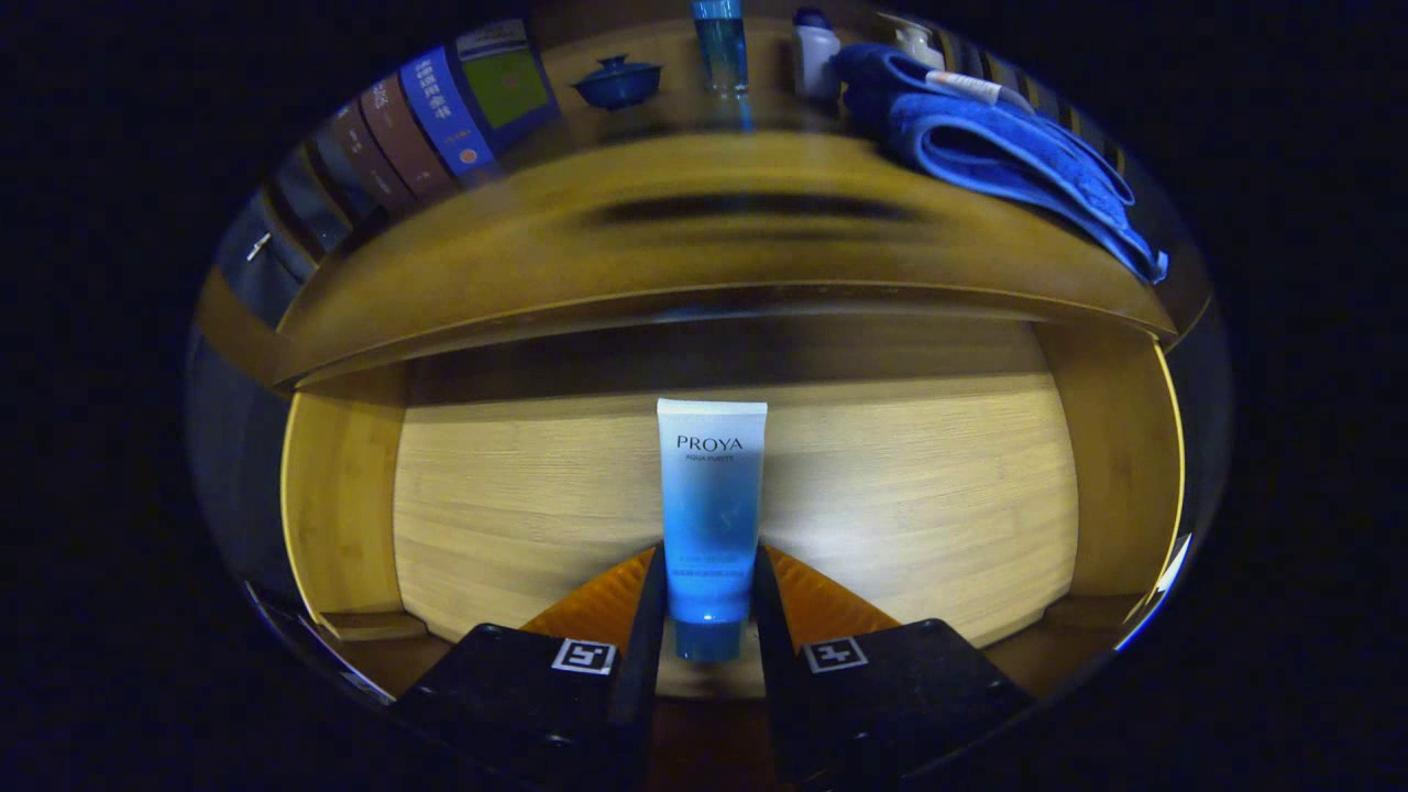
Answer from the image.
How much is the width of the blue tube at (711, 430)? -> Best guess: 1.3 inches.
